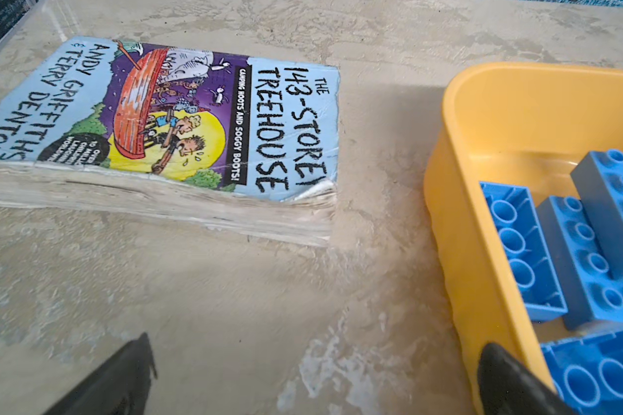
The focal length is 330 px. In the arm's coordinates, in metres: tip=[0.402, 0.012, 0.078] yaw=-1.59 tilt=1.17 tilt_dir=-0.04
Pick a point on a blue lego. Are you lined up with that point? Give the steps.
Blue lego: at (609, 384)
Where the gripper would land if lowered straight down: (302, 400)
Error right in the image: about 0.126 m
Error up in the image: about 0.003 m
Image right, in the arm's axes = (cos(yaw), sin(yaw)) = (cos(-1.59), sin(-1.59)) = (-0.019, -1.000)
Image up, in the arm's axes = (-sin(yaw), cos(yaw)) = (1.000, -0.019)
Move = error right * image right + error up * image up = 0.126 * (-0.019, -1.000) + 0.003 * (1.000, -0.019) = (0.001, -0.126) m
Target = tip + move = (0.402, 0.012) + (0.001, -0.126) = (0.403, -0.114) m
Distance to move = sqrt(0.001^2 + (-0.126)^2) = 0.126 m
Lined up (within 0.02 m)? 0.126 >= 0.02, so no
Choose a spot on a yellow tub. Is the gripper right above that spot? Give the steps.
Yellow tub: at (527, 116)
Where the gripper would land if lowered straight down: (302, 400)
Error right in the image: about 0.134 m
Error up in the image: about 0.135 m
Image right, in the arm's axes = (cos(yaw), sin(yaw)) = (cos(-1.59), sin(-1.59)) = (-0.019, -1.000)
Image up, in the arm's axes = (-sin(yaw), cos(yaw)) = (1.000, -0.019)
Move = error right * image right + error up * image up = 0.134 * (-0.019, -1.000) + 0.135 * (1.000, -0.019) = (0.132, -0.137) m
Target = tip + move = (0.402, 0.012) + (0.132, -0.137) = (0.534, -0.125) m
Distance to move = sqrt(0.132^2 + (-0.137)^2) = 0.190 m
Lined up (within 0.02 m)? 0.190 >= 0.02, so no
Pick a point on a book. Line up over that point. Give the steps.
Book: at (157, 130)
Where the gripper would land if lowered straight down: (302, 400)
Error right in the image: about -0.084 m
Error up in the image: about 0.115 m
Image right, in the arm's axes = (cos(yaw), sin(yaw)) = (cos(-1.59), sin(-1.59)) = (-0.019, -1.000)
Image up, in the arm's axes = (-sin(yaw), cos(yaw)) = (1.000, -0.019)
Move = error right * image right + error up * image up = -0.084 * (-0.019, -1.000) + 0.115 * (1.000, -0.019) = (0.117, 0.082) m
Target = tip + move = (0.402, 0.012) + (0.117, 0.082) = (0.519, 0.094) m
Distance to move = sqrt(0.117^2 + 0.082^2) = 0.143 m
Lined up before the move (within 0.02 m)? 0.143 >= 0.02, so no
